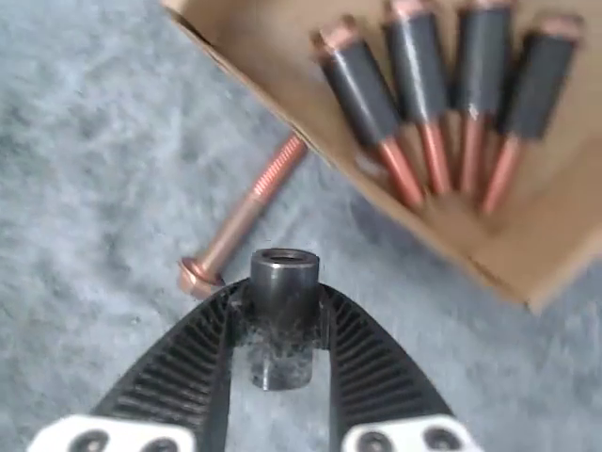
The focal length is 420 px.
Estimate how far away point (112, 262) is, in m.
0.176
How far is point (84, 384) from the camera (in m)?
0.185
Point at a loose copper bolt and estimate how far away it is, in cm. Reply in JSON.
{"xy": [247, 216], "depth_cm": 17.3}
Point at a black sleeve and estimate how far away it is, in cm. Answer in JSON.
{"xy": [281, 324], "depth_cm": 11.0}
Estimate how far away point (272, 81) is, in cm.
16.3
